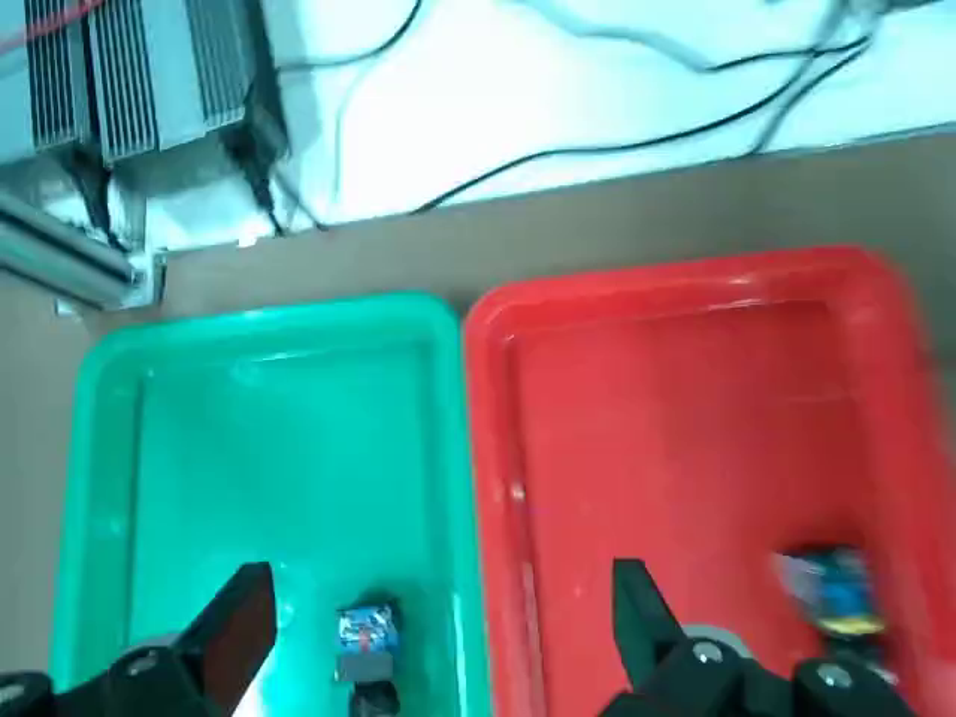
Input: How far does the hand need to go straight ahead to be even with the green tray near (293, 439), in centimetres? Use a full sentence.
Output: Only counting the approach direction, the green tray near (293, 439) is forward of the fingertip plane by 23.1 centimetres.
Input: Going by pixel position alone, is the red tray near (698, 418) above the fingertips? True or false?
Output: True.
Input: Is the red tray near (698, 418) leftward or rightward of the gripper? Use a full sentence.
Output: The side of the gripper that the red tray near (698, 418) is on is the right.
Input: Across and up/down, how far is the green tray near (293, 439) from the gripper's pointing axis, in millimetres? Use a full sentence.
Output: In the tool frame, pointing the fingers straight at the green tray near (293, 439) calls for a shift of 118 millimetres to the left and 25 millimetres down.
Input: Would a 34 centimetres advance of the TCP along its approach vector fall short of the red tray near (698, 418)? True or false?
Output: False.
